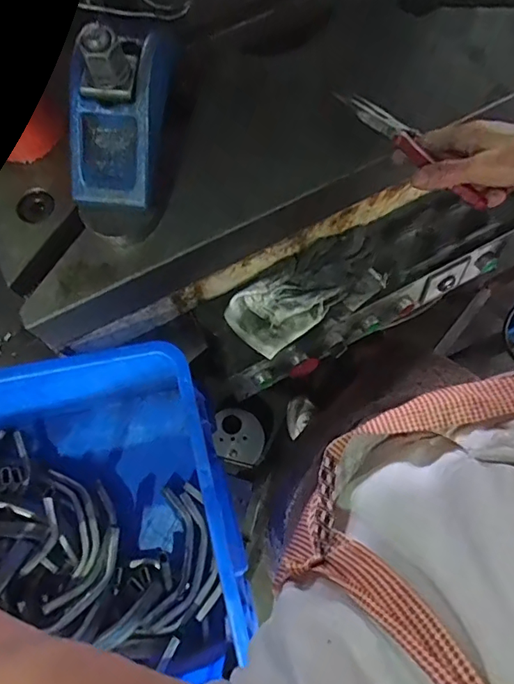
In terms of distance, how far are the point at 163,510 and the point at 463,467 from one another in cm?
48.7

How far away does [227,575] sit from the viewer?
0.433 metres

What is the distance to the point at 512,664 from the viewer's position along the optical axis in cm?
14.1

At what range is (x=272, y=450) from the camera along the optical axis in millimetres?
1239

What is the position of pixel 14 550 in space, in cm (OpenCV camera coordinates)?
(-27.8, 24.0, 56.7)

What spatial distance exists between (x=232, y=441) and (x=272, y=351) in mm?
730

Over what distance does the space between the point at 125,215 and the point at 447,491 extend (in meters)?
0.330

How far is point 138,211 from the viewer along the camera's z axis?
0.420 metres

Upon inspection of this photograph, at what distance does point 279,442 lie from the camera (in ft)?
4.063

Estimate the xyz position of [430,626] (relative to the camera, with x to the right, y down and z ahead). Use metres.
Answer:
(0.059, 0.097, 0.168)

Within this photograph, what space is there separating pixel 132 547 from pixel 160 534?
0.037 metres

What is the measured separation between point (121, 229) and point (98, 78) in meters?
0.115

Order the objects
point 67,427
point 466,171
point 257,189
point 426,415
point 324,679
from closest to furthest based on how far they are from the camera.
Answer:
point 324,679, point 426,415, point 466,171, point 257,189, point 67,427

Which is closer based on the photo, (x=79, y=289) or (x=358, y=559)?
(x=358, y=559)

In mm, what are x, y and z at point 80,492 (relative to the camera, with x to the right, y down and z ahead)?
(-223, 190, 625)

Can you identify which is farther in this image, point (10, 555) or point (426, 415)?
point (10, 555)

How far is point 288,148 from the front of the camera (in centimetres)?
49.5

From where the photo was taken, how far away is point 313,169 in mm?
491

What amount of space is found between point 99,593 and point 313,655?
17.76 inches

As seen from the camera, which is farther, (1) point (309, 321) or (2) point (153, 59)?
(1) point (309, 321)

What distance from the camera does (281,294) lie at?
0.565 meters

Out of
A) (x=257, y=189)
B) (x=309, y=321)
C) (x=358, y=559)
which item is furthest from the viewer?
(x=309, y=321)

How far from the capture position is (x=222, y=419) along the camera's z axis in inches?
48.57
